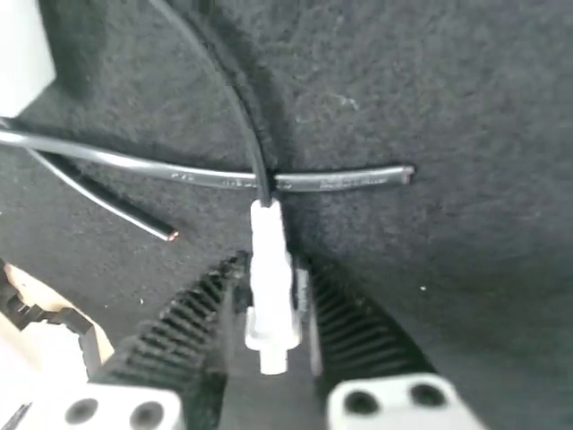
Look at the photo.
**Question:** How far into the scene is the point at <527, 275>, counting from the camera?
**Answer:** By my estimate, the point at <527, 275> is 3.8 inches from the camera.

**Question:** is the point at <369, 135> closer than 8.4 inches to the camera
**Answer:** yes

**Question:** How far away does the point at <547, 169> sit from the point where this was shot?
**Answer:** The z-distance from the camera to the point at <547, 169> is 3.2 inches.

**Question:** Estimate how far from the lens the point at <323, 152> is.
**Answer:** By my estimate, the point at <323, 152> is 3.8 inches from the camera.

